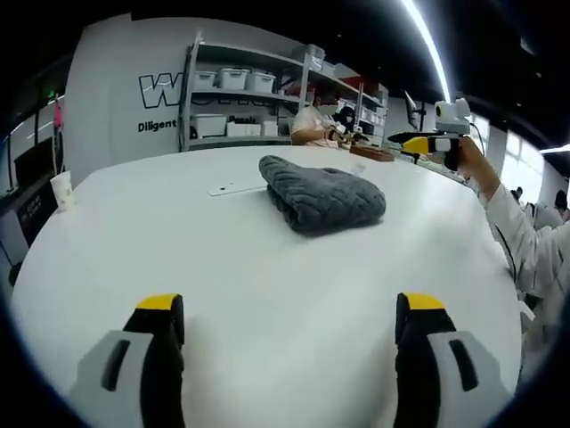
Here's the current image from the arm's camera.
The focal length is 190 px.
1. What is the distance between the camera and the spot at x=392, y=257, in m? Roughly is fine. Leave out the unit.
0.22
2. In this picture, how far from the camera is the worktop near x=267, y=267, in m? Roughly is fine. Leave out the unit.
0.19
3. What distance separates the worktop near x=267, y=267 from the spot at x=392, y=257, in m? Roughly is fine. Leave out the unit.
0.16
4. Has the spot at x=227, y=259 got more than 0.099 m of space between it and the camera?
yes
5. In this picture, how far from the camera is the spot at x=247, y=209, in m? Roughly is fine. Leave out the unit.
0.30
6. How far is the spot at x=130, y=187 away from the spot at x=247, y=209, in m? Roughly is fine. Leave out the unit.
0.34
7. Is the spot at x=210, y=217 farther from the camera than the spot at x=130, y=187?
no
